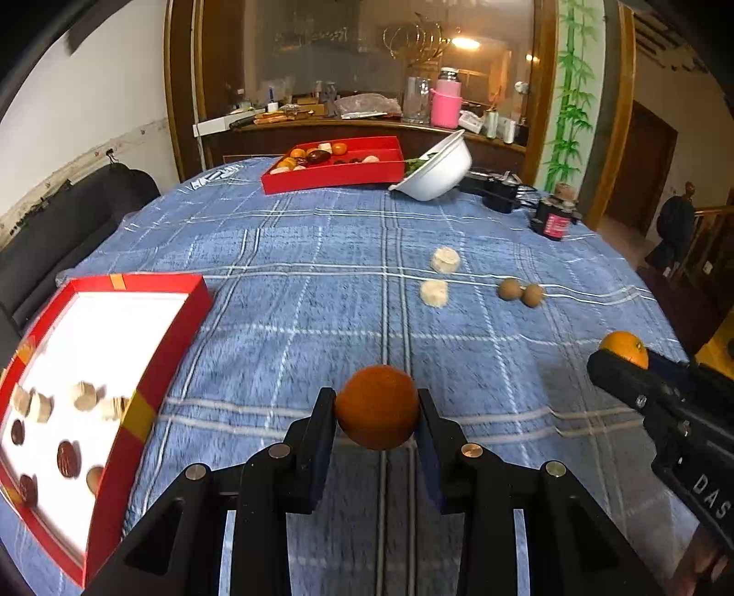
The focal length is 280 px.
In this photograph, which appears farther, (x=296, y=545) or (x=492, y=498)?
(x=296, y=545)

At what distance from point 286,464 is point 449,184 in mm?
378

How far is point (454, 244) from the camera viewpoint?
29.1cm

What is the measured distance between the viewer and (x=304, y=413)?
0.520 ft

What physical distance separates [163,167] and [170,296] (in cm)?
143.1

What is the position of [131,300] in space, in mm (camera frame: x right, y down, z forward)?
(-246, -26, 216)

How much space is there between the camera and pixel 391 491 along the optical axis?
0.422 ft

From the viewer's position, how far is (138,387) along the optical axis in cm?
12.8

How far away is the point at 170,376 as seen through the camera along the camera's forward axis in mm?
163

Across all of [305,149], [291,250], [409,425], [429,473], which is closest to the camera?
[429,473]

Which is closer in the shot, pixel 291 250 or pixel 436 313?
pixel 436 313

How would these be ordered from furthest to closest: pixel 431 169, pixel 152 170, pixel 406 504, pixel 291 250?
pixel 152 170 > pixel 431 169 > pixel 291 250 > pixel 406 504

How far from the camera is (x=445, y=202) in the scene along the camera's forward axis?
1.307 feet

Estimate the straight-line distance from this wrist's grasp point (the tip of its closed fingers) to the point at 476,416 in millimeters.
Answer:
76

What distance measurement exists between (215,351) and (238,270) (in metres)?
0.103

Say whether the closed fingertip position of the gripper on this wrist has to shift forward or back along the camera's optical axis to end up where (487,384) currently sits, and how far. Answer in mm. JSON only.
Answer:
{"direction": "forward", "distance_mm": 45}

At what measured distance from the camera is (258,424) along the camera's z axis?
5.94 inches

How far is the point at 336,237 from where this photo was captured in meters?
0.299

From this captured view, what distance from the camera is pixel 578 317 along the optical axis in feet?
0.741

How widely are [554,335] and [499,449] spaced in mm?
125

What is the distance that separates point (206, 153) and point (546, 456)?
1380mm

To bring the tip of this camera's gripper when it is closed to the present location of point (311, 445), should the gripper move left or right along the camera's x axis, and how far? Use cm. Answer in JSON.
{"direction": "left", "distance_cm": 1.7}

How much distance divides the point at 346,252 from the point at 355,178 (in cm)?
19.4

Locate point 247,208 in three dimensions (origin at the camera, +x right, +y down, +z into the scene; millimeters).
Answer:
(-179, -174, 366)

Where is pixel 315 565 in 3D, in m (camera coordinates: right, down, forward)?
(-0.026, 0.116, 0.098)

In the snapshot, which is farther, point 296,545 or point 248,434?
point 248,434

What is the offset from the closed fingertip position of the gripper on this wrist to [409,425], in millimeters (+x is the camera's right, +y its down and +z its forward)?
(15, 2, -31)
